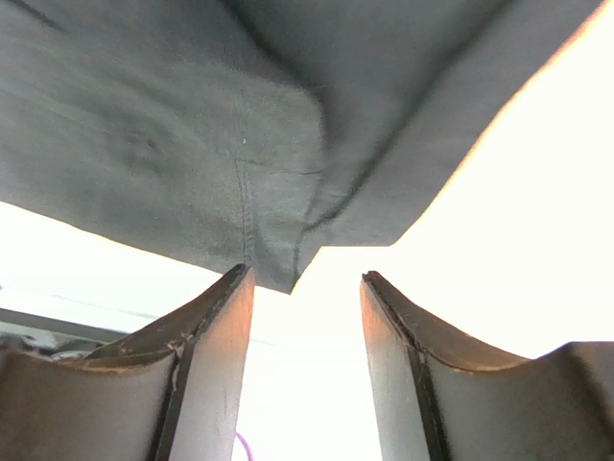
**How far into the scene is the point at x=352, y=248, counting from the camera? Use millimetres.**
Somewhere near 231 millimetres.

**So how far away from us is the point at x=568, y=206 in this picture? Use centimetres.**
Its depth is about 20.7 centimetres.

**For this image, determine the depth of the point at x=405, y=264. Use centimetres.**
24.2 centimetres, roughly.

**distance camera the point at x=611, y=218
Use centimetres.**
21.2 centimetres from the camera.

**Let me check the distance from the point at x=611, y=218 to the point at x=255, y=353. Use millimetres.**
Close to 251 millimetres.

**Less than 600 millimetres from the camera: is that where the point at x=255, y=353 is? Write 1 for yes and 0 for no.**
1

